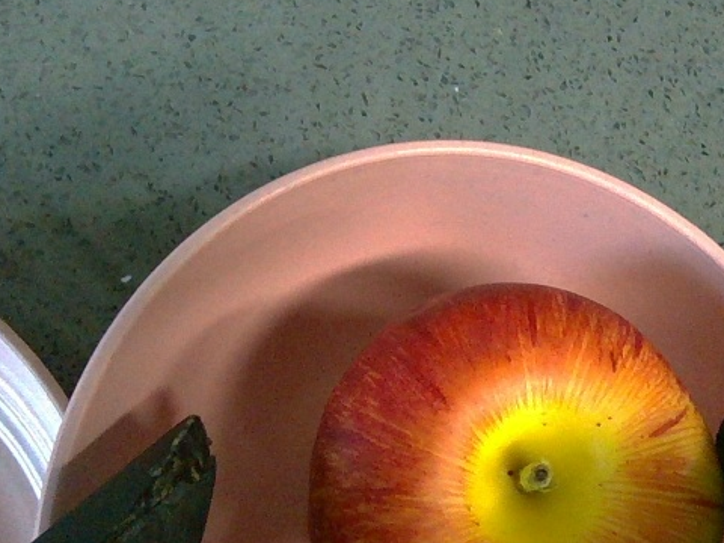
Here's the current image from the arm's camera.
Which way should the camera turn, left or right, for the bowl at (237, 335) to still be visible after whatever is at the centre of the current view has left the frame? left
Would turning the camera left swing it toward or away from the apple? away from
